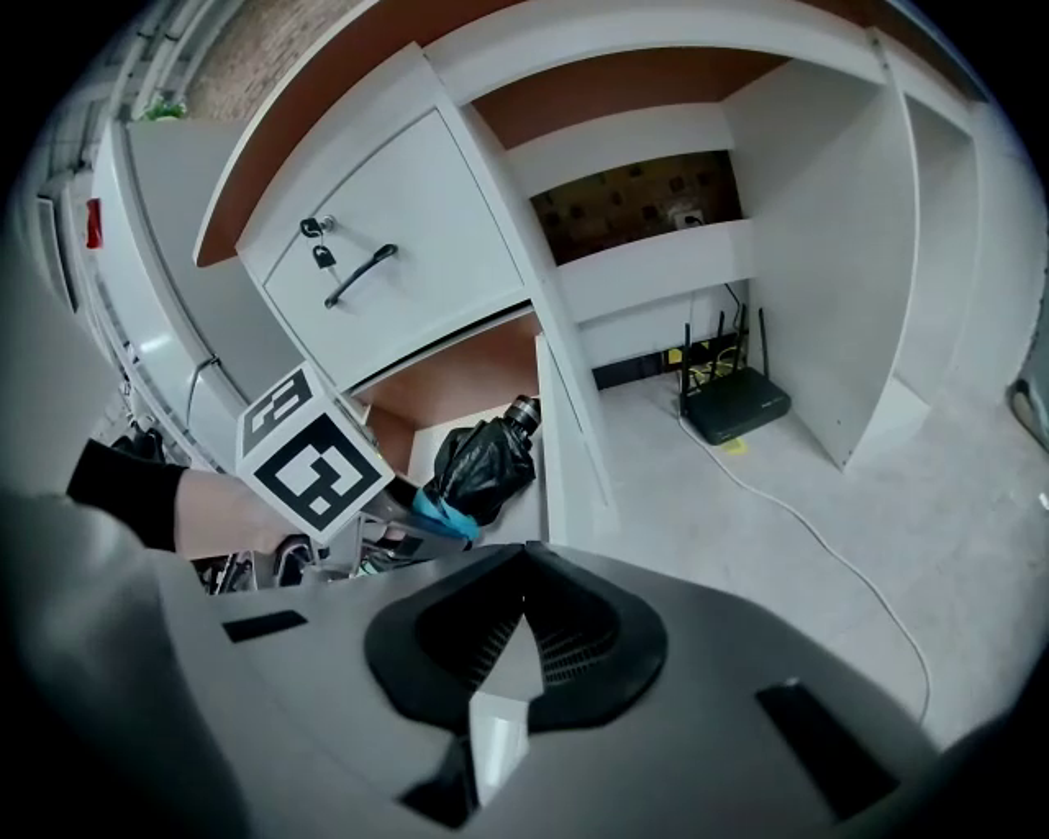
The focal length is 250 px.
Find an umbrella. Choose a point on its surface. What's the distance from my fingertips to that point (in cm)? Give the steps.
Where the fingertips would meet: at (511, 538), depth: about 10.7 cm
Umbrella: at (479, 464), depth: about 20.8 cm
Forward = object depth - fingertip depth = 20.8 - 10.7 = 10.1 cm
Right of the fingertips: about -3.4 cm
Down from the fingertips: about -1.7 cm
Total distance = sqrt(forward^2 + right^2 + down^2) = sqrt(10.1^2 + (-3.4)^2 + (-1.7)^2) = 10.8 cm
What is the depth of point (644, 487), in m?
0.516
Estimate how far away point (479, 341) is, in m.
0.248
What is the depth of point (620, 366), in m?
0.753
